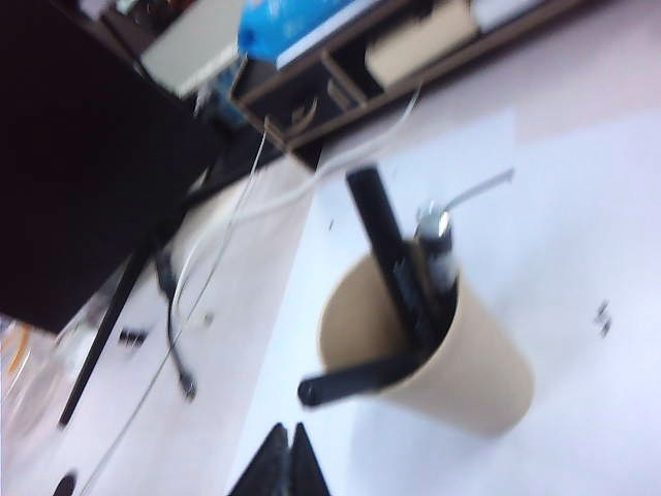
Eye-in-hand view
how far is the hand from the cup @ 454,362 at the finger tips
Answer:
roughly 3.8 inches
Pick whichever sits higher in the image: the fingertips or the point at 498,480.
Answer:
The fingertips are higher in the image.
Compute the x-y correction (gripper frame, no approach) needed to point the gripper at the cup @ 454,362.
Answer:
You'd move 2.0 inches right and 1.8 inches down.
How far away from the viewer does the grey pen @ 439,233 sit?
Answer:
About 6.1 inches.
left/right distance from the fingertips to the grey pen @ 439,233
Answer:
Should be 1.6 inches right.
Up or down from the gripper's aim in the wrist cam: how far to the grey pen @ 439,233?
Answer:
Go 0.2 inches up.
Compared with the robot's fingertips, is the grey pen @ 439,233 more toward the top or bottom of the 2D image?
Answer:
The grey pen @ 439,233 is nearer the top of the 2D image than the robot's fingertips.
